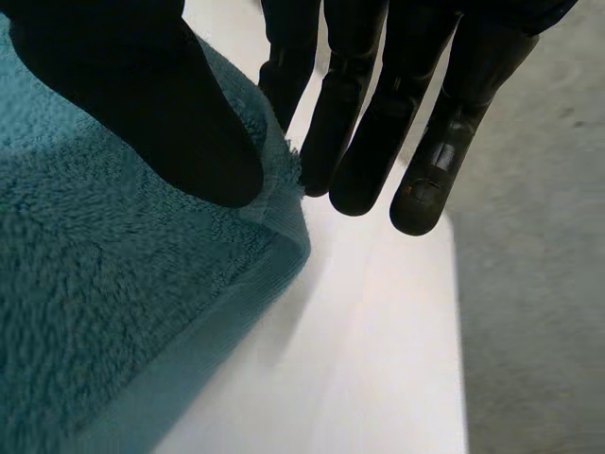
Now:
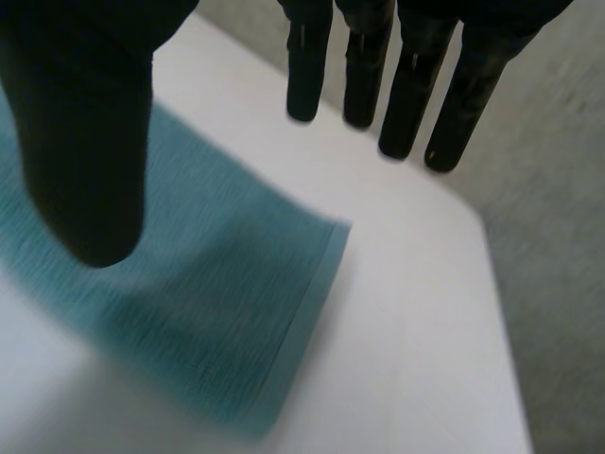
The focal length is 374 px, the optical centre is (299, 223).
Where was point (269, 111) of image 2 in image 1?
[244, 51]
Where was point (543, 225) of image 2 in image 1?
[511, 242]
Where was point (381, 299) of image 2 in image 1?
[331, 281]
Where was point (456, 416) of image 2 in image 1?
[394, 434]
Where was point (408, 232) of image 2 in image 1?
[375, 217]
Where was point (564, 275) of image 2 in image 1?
[522, 298]
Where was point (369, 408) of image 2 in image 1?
[288, 411]
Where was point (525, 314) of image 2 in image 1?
[475, 332]
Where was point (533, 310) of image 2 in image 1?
[484, 329]
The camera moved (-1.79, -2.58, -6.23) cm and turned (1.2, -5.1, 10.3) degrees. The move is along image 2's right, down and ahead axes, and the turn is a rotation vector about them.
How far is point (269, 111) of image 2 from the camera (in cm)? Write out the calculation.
Same point in image 1: (244, 51)
Lens distortion: small
Corrected for the turn = (244, 51) rotated by (-1.2, 5.1, -10.3) degrees = (249, 72)
Disparity in y = 72 - 111 = -39 px
Pixels from centre = 72 - 223 = -151 px
Depth = (focal length * move down - pixels from centre * move ahead) / disparity = (374 * (-2.58) - (-151) * (-6.23)) / (-39) = (-964.92 - 940.73) / (-39) = -1905.65 / (-39) = 48.9 cm
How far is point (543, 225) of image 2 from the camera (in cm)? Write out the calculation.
Same point in image 1: (511, 242)
Lens distortion: small
Corrected for the turn = (511, 242) rotated by (-1.2, 5.1, -10.3) degrees = (558, 208)
Disparity in y = 208 - 225 = -17 px
Pixels from centre = 208 - 223 = -15 px
Depth = (focal length * move down - pixels from centre * move ahead) / disparity = (374 * (-2.58) - (-15) * (-6.23)) / (-17) = (-964.92 - 93.45) / (-17) = -1058.37 / (-17) = 62.3 cm
